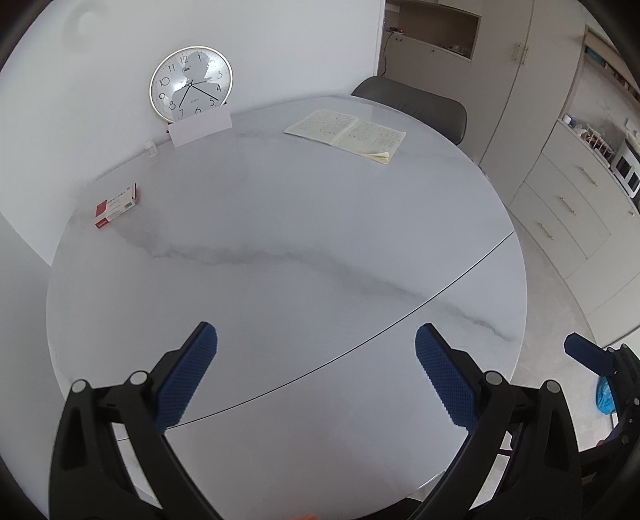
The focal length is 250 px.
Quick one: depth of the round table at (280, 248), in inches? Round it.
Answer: Depth: 16 in.
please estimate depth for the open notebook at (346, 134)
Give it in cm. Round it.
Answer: 62 cm or so.
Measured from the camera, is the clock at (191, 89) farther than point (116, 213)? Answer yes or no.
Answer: Yes
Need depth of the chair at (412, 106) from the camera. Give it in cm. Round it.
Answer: Its depth is about 76 cm.
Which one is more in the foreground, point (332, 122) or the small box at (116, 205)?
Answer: The small box at (116, 205), by the look of it.
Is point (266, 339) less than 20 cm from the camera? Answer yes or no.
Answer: No
